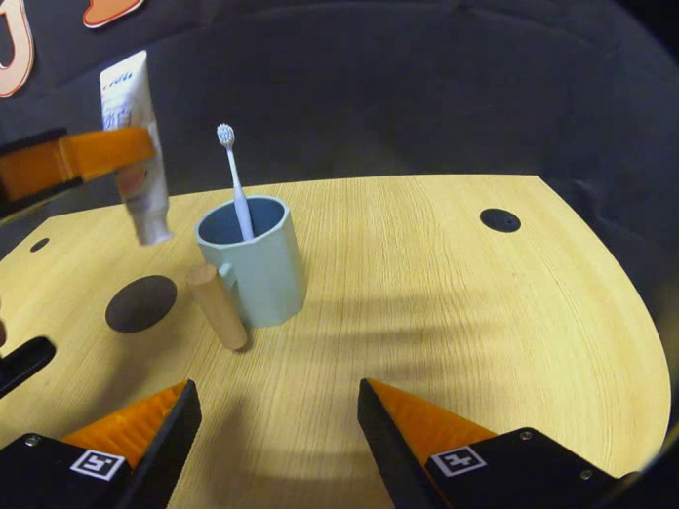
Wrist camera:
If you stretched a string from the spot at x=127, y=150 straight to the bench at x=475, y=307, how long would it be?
31.0 centimeters
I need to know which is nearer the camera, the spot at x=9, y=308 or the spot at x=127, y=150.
the spot at x=127, y=150
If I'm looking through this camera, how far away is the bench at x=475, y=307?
27.3 centimeters
